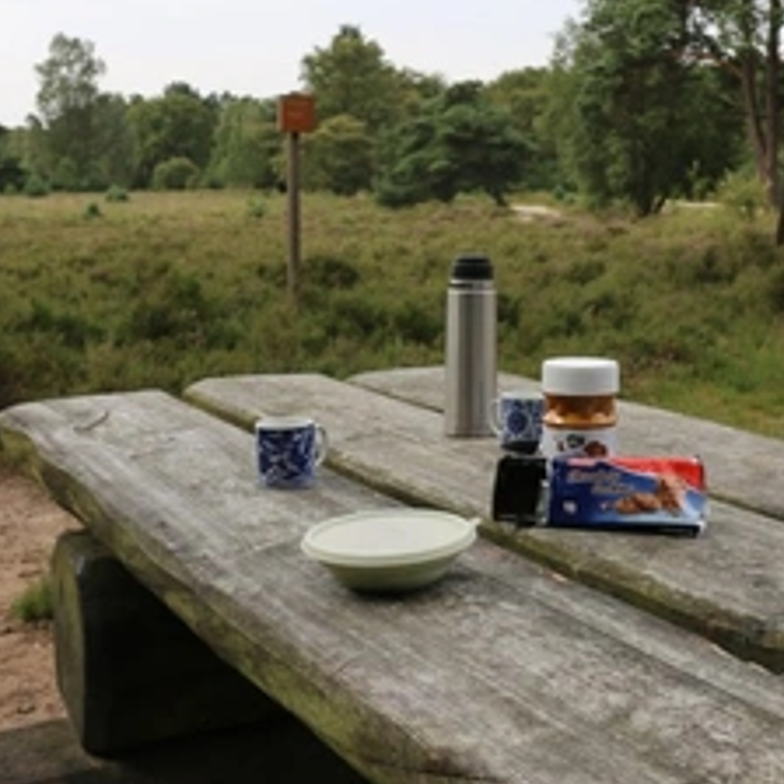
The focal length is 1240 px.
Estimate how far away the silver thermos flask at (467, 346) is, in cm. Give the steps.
Edges: (471, 254), (471, 438)
Real span ≈ 31.9 cm
Span in pixels = 438 - 254 = 184 px
Depth = focal length × real span / span in pixels = 1240 × 31.9 / 184 = 215.0 cm
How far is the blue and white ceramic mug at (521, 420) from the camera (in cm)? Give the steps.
Edges: (521, 392), (521, 453)
Real span ≈ 9.0 cm
Span in pixels = 453 - 392 = 61 px
Depth = focal length × real span / span in pixels = 1240 × 9.0 / 61 = 183.0 cm
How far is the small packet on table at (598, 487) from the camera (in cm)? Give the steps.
Edges: (492, 490), (708, 497)
Real span ≈ 27.9 cm
Span in pixels = √((708 - 492)² + (497 - 490)²) = 216 px
Depth = focal length × real span / span in pixels = 1240 × 27.9 / 216 = 160.2 cm
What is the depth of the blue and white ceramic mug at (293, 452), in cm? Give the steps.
Edges: (288, 416), (288, 490)
Real span ≈ 11.2 cm
Span in pixels = 490 - 416 = 74 px
Depth = focal length × real span / span in pixels = 1240 × 11.2 / 74 = 187.7 cm
